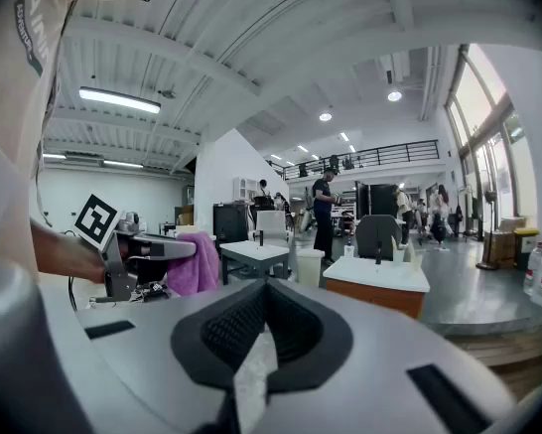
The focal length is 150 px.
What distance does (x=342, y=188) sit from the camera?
6457 millimetres

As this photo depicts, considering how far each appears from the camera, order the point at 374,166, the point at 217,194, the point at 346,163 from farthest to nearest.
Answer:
the point at 346,163
the point at 374,166
the point at 217,194

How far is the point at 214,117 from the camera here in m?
2.313

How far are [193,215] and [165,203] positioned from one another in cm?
264.5

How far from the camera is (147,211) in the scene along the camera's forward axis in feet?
14.486

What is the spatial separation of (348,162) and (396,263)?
6.740m

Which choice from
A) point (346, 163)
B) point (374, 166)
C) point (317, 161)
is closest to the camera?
point (374, 166)

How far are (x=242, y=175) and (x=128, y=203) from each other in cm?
414.3

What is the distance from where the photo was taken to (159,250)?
18.6cm

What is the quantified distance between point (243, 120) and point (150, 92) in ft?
5.021

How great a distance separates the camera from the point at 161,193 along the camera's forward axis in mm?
4734

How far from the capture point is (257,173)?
4.891 m

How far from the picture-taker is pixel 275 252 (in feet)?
4.642

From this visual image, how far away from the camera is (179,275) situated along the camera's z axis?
21.9 centimetres

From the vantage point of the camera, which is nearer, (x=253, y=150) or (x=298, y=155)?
(x=253, y=150)

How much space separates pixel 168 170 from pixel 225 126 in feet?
12.819

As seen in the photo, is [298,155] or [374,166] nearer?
[374,166]

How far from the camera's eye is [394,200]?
5.490ft

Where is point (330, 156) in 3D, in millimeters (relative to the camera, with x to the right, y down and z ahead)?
(3239, -3263, 7464)

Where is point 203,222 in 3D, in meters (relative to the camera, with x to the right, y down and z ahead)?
(-1.021, 0.098, 2.127)

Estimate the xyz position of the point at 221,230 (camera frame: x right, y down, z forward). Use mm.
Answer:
(-934, 272, 2764)

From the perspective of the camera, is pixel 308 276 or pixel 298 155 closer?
pixel 308 276

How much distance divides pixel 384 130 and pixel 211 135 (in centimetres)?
674.9
